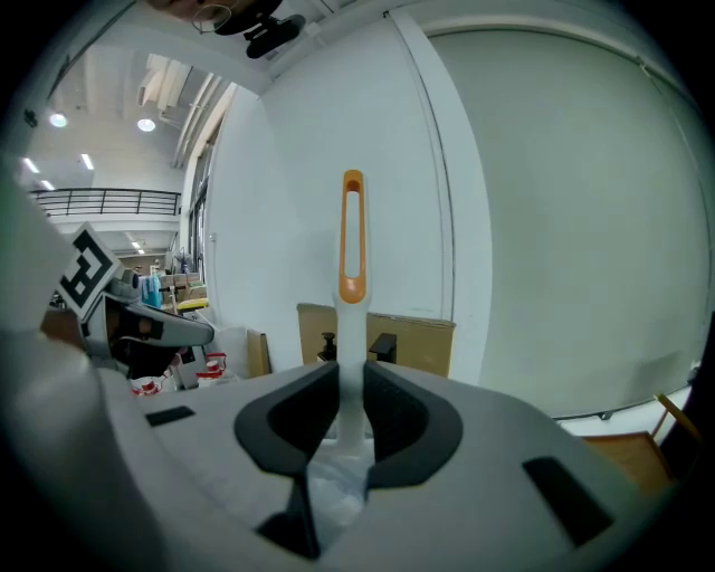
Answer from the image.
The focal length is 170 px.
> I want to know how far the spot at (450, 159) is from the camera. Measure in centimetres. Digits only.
36.2
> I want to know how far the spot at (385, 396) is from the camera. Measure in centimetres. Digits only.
8.2
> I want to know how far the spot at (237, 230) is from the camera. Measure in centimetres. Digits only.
102.9
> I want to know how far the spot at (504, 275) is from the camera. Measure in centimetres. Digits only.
35.5
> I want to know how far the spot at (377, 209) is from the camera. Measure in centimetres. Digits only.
50.9
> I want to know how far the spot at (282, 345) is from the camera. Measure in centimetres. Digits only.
83.4
